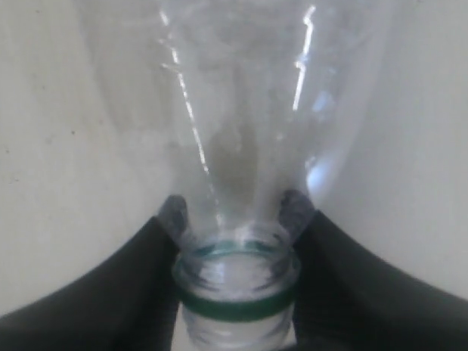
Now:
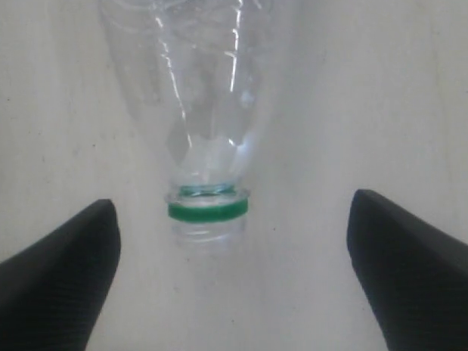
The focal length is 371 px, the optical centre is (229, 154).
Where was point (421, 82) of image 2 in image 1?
out of view
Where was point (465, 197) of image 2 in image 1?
out of view
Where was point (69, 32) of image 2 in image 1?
out of view
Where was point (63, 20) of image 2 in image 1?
out of view
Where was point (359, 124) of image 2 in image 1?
[463, 86]
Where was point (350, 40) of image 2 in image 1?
out of view
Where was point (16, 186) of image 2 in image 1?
out of view
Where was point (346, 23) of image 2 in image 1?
out of view
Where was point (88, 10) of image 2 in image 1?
out of view
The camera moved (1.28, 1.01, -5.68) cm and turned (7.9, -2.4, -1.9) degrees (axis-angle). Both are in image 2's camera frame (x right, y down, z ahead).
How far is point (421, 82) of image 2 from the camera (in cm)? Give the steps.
Same point in image 1: out of view, so can't triangulate
Depth by eye ≈ 14.8 cm
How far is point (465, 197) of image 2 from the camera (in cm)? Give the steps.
Same point in image 1: out of view, so can't triangulate
Depth by eye ≈ 14.8 cm
